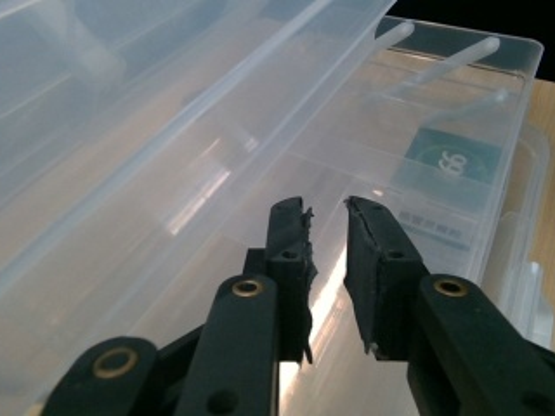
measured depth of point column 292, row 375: 28 cm
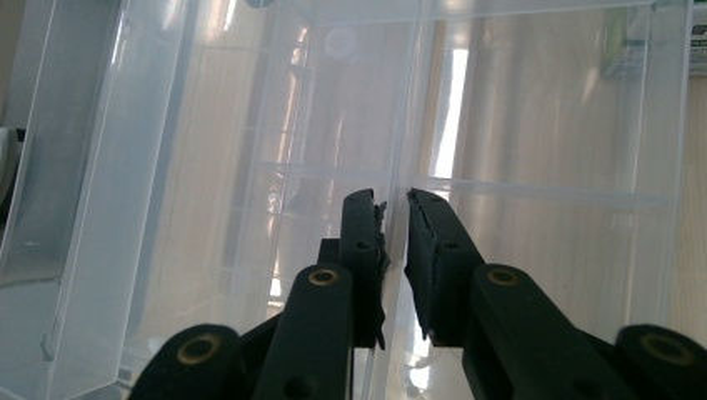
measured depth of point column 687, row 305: 22 cm
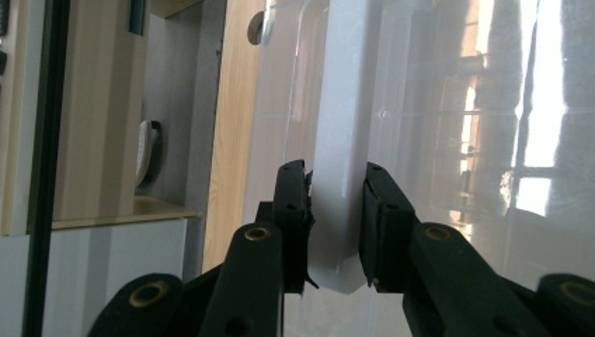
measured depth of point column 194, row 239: 156 cm
